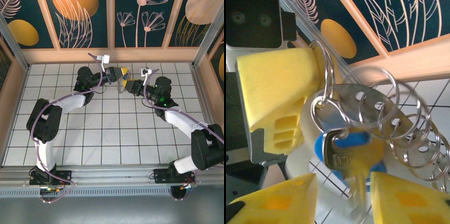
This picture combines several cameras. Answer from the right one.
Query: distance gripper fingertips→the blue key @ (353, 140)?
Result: approximately 2.6 centimetres
